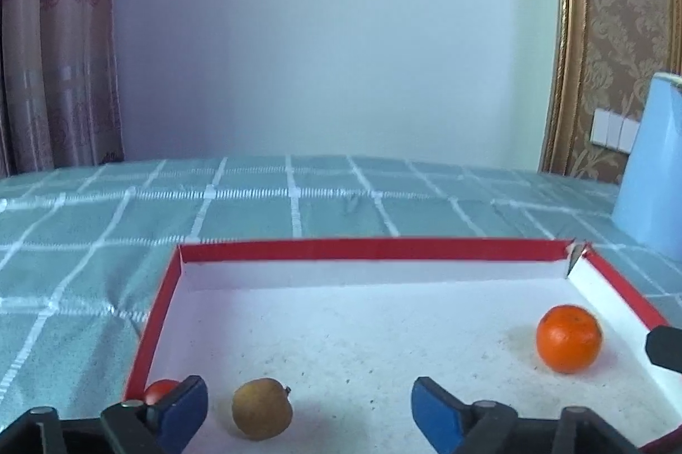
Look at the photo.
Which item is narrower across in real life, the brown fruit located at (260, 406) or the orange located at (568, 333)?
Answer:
brown fruit
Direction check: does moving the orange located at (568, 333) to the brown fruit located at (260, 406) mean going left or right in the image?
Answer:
left
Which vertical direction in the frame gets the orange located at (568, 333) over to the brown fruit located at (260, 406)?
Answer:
down
